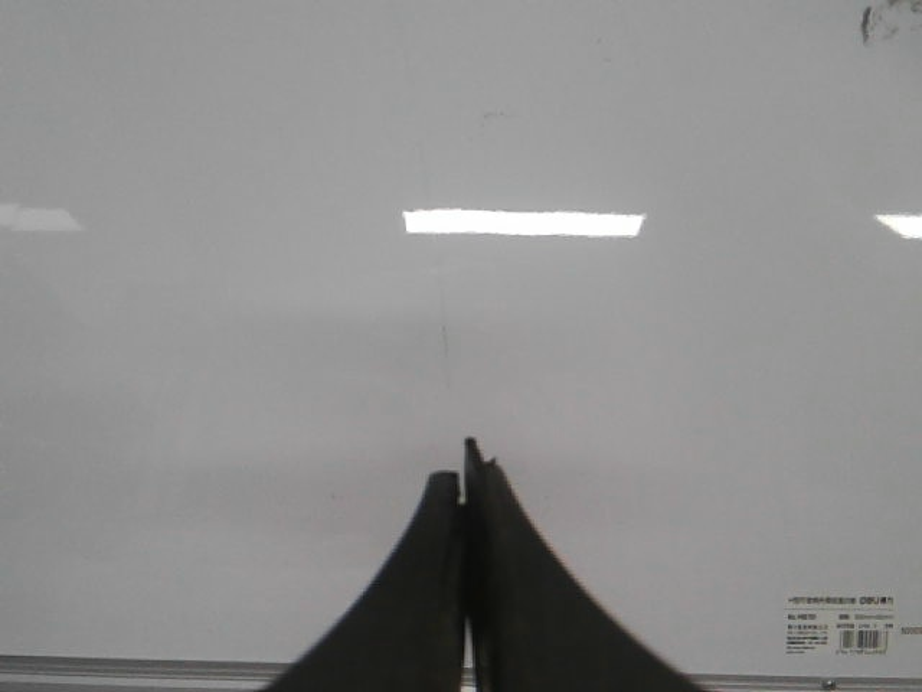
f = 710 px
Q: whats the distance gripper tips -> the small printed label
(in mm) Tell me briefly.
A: The distance from the fingertips to the small printed label is 289 millimeters.
